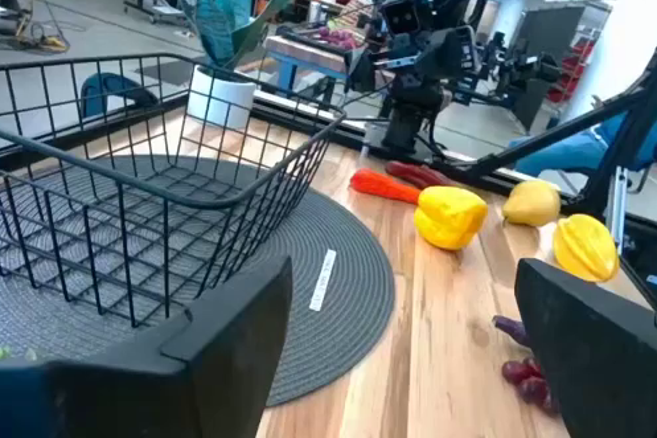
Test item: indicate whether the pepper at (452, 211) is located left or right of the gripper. The answer is right.
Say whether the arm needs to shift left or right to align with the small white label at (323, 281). Left, I think.
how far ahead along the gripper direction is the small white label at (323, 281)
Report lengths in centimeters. Around 24.6 centimeters to go.
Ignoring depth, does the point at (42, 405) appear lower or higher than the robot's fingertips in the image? The point at (42, 405) is lower in the image.
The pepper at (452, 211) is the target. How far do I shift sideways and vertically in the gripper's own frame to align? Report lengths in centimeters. Move 7.8 centimeters to the right and 12.0 centimeters down.
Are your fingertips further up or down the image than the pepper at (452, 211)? The fingertips are further down in the image.
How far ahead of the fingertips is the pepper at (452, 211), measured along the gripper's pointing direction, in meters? The pepper at (452, 211): 0.362 meters.
